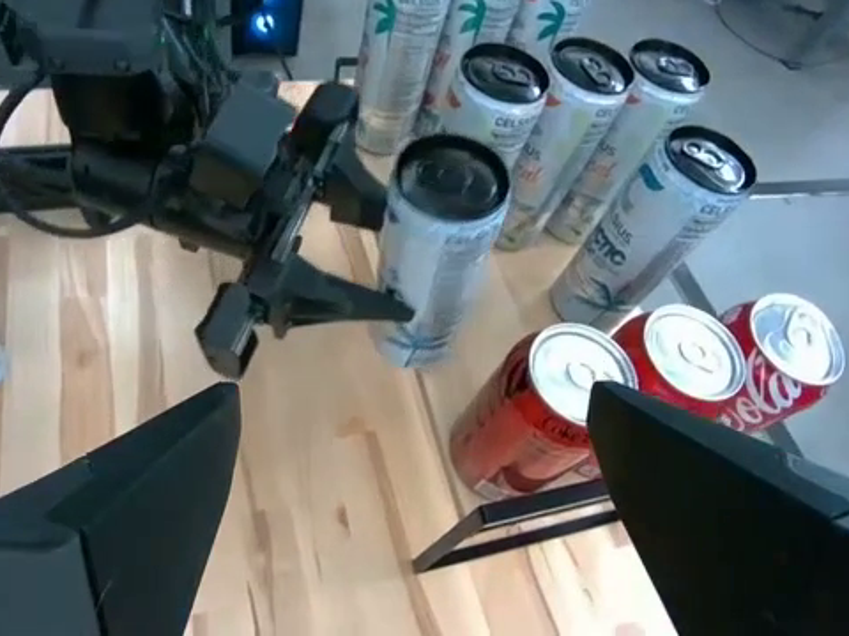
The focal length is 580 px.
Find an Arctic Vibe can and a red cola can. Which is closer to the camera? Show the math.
Arctic Vibe can: at (685, 193), depth ≈ 31.3 cm
Red cola can: at (520, 433), depth ≈ 27.9 cm
Compare the depths: 27.9 < 31.3
Closer to the camera: red cola can
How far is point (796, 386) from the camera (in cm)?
29.2
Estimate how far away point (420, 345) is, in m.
0.36
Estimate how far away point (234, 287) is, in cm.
28.9
